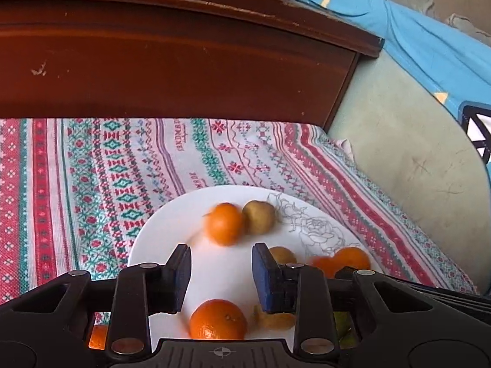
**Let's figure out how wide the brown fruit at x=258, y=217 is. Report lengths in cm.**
2.5 cm

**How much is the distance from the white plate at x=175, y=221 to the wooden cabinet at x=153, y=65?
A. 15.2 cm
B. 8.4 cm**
A. 15.2 cm

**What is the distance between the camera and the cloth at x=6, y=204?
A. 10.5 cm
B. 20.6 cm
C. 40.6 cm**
B. 20.6 cm

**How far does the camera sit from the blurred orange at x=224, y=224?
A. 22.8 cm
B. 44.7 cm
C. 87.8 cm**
A. 22.8 cm

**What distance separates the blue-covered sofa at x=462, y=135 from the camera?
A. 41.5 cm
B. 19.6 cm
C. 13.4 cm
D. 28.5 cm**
D. 28.5 cm

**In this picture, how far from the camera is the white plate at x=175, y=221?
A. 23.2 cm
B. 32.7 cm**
A. 23.2 cm

